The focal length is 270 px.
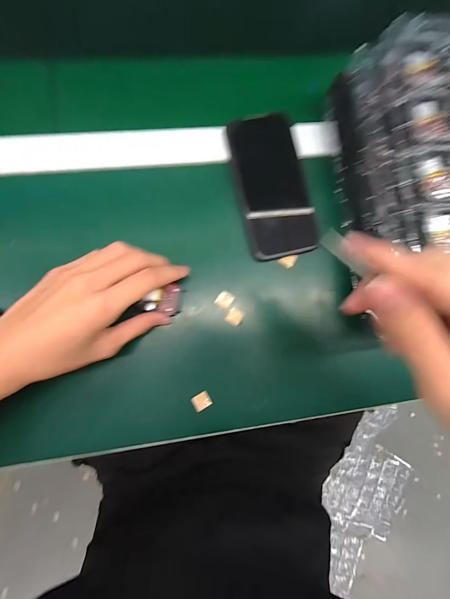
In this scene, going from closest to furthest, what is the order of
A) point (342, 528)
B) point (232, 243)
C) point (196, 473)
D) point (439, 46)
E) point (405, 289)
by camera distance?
point (405, 289) < point (439, 46) < point (232, 243) < point (196, 473) < point (342, 528)

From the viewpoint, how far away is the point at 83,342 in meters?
0.219

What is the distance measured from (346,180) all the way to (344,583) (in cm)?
126.2

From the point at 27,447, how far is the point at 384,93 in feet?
1.614

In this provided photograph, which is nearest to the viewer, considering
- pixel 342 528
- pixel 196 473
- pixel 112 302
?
pixel 112 302

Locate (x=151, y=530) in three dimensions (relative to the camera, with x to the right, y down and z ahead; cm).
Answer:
(-10.8, 34.1, 39.9)

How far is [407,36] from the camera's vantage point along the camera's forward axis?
246 mm

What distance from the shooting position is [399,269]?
0.139m

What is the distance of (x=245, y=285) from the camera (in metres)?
0.424

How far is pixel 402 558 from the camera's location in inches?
38.68

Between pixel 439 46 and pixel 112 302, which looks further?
pixel 439 46

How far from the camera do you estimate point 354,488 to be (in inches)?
36.89

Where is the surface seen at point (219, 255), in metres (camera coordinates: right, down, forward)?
(-0.008, -0.068, 0.413)

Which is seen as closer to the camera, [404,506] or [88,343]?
[88,343]

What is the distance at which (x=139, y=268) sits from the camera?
230 millimetres

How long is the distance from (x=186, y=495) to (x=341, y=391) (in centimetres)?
30.2

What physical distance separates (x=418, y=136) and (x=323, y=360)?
27.6 centimetres

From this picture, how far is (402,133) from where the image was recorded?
0.845 ft

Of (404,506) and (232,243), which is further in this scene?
(404,506)

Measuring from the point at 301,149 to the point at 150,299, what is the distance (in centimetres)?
24.1

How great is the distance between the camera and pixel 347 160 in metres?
0.292

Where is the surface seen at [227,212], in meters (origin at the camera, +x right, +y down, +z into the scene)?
(0.004, -0.126, 0.391)

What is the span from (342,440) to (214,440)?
26.4cm
